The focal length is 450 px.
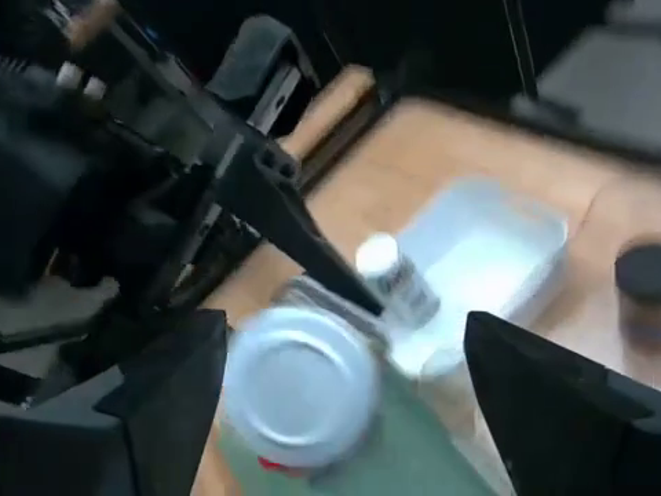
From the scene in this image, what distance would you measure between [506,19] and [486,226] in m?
1.349

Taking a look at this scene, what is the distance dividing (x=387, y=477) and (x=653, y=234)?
13.40 inches

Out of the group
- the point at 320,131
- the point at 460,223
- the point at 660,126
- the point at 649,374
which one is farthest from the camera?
the point at 660,126

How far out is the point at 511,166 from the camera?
0.558 metres

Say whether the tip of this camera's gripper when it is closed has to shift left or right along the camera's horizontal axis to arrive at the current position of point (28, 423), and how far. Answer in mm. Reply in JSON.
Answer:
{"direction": "left", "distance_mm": 32}

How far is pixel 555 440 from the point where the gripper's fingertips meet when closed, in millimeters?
49

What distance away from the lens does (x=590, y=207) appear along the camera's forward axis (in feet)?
1.577

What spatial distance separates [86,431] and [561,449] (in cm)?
7.1

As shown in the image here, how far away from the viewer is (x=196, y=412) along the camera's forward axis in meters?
0.081

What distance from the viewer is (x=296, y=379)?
18.6cm

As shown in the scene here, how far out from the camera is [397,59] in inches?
56.60

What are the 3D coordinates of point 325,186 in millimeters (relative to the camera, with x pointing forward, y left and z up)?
(714, 9, 98)

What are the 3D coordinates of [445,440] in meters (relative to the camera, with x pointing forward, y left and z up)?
(0.421, -0.107, -0.180)

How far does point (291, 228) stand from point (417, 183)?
476 millimetres

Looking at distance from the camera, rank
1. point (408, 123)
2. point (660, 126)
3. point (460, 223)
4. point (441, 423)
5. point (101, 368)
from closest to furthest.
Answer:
point (101, 368), point (441, 423), point (460, 223), point (408, 123), point (660, 126)

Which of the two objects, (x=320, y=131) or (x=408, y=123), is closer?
(x=408, y=123)

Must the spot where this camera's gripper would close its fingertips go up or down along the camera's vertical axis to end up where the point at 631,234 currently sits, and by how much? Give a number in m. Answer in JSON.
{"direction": "up", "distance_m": 0.032}

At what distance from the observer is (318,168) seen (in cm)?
73.7

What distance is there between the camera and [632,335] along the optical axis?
14.84 inches

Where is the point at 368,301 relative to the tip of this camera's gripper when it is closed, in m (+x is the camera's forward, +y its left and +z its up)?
(0.067, -0.011, -0.002)

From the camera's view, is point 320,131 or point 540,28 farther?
point 540,28

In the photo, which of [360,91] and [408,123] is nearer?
[408,123]

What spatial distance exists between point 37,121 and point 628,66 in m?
1.992

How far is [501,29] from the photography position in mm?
1567

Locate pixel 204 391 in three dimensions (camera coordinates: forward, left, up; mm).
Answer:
(85, 25, -28)

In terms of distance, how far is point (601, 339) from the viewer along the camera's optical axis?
0.408 meters

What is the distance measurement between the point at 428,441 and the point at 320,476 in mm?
120
